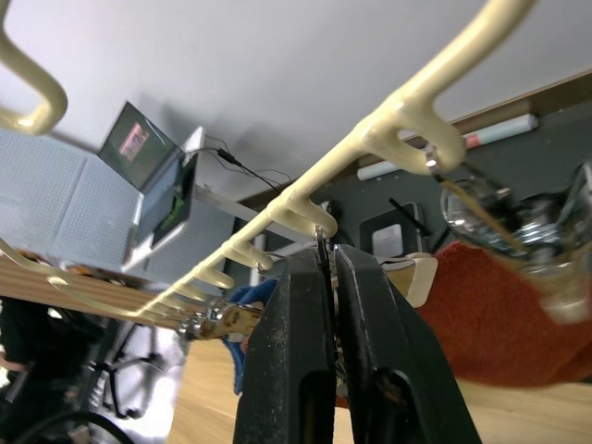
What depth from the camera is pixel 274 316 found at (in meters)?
0.071

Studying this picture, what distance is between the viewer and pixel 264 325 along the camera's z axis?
7.1cm

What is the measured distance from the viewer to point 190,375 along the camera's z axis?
70.4cm

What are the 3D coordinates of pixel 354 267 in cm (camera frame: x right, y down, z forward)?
(1.3, 1.1, 8.1)

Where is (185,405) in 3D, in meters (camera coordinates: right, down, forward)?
(-0.216, 0.356, 0.682)

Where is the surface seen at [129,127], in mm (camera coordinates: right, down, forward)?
(-569, -310, 1207)

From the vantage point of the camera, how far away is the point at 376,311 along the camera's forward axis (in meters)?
0.069

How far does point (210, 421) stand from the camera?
600 millimetres

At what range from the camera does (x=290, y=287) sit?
0.075 metres

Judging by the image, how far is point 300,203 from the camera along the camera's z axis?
10.0 centimetres

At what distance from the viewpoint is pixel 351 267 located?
0.081m

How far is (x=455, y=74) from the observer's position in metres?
0.067

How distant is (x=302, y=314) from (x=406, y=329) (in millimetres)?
20
